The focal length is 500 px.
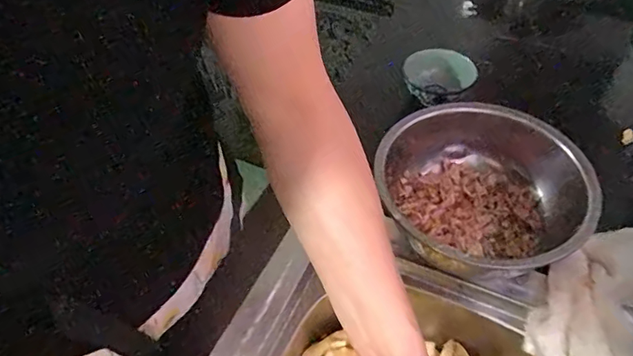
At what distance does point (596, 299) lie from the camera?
525mm

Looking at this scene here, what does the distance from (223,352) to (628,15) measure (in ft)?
2.893

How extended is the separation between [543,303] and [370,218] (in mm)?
282

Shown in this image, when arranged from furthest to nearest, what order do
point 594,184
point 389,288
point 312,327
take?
point 312,327, point 594,184, point 389,288

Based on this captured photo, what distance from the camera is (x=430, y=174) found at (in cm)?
67.7

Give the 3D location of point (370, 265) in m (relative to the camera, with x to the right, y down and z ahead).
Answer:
(0.042, 0.067, 0.384)

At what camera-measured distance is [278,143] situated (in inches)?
15.75

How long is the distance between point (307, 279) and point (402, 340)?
243 mm

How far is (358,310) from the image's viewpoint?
38.6 centimetres

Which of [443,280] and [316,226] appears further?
[443,280]

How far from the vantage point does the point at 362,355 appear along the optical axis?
38.6 cm

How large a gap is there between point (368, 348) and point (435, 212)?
272mm

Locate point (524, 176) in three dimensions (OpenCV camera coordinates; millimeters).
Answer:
(270, -1, 645)

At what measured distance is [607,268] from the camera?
1.803 ft

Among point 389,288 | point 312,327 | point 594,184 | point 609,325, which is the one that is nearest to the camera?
point 389,288

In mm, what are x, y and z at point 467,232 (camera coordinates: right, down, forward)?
(182, 66, 602)

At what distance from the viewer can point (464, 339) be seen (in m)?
0.666

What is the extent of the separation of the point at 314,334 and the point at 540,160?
1.188 ft

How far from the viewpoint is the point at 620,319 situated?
21.15 inches

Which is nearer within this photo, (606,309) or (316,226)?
(316,226)

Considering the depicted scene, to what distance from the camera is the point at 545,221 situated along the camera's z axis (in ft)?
2.040

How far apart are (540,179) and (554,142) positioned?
50mm
